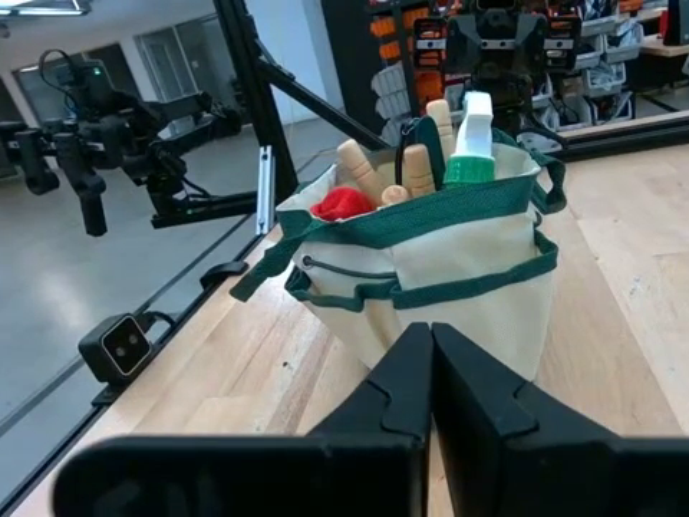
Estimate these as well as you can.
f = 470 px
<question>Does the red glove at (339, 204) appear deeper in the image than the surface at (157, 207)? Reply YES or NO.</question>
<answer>NO.</answer>
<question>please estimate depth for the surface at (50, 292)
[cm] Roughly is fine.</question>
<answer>337 centimetres.</answer>
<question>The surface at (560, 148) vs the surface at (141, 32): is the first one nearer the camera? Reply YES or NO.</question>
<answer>YES.</answer>
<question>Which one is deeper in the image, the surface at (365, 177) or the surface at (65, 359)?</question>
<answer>The surface at (65, 359).</answer>
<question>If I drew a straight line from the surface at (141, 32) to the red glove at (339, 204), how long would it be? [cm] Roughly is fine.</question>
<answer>566 centimetres.</answer>
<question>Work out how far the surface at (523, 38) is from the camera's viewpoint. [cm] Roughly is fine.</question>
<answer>48 centimetres.</answer>
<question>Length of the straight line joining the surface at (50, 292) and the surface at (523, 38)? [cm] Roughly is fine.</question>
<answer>368 centimetres.</answer>
